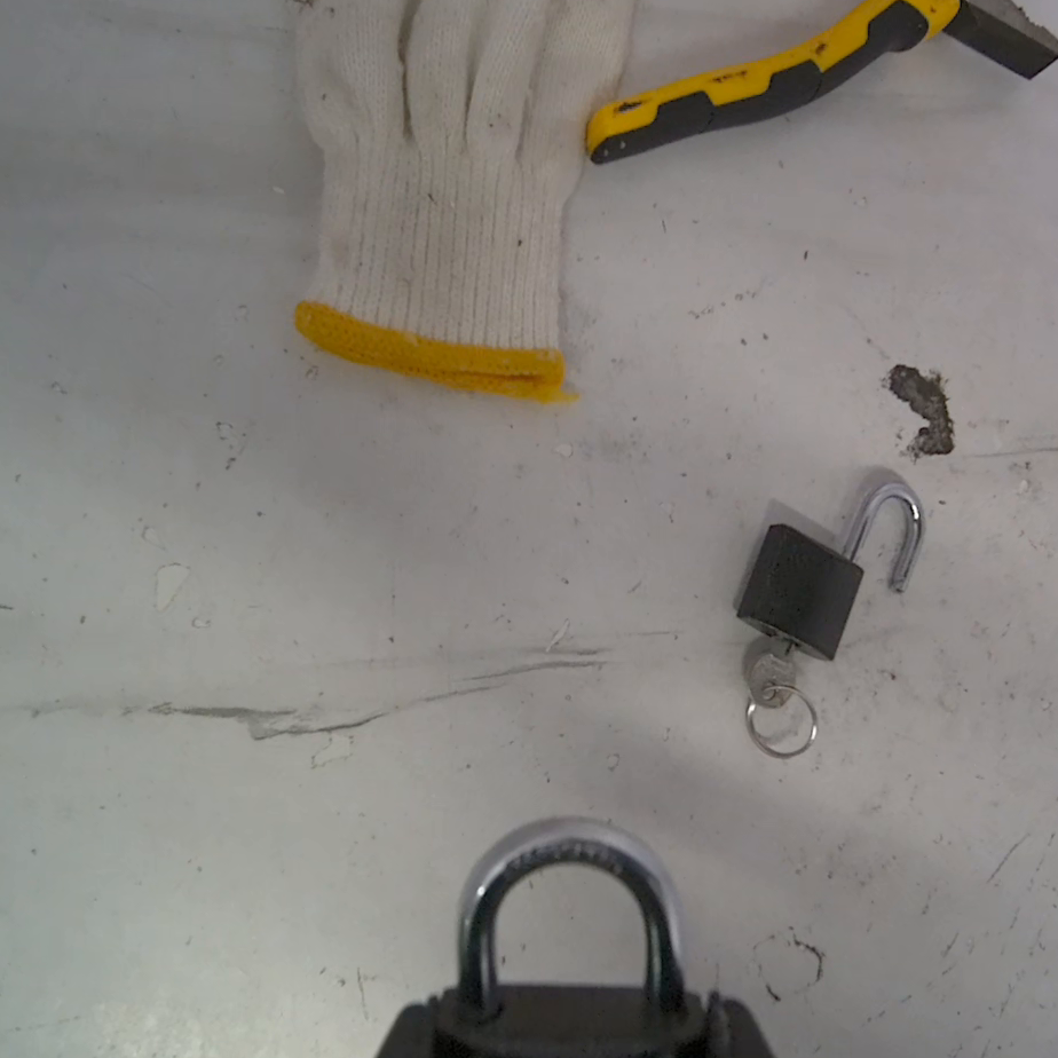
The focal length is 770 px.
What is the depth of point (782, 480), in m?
0.236
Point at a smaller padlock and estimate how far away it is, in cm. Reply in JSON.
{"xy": [797, 598], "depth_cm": 22.5}
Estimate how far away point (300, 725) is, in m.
0.199
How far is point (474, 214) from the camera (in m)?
0.198
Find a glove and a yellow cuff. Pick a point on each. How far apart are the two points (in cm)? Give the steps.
Glove: pixel (462, 39), depth ≈ 19.2 cm
Yellow cuff: pixel (522, 373), depth ≈ 20.3 cm
Offset across the image ≈ 7.6 cm
Depth offset = 20.3 − 19.2 = 1.1 cm
Distance = √(offset across the image² + depth offset²) = √(7.6² + 1.1²) = 7.7 cm
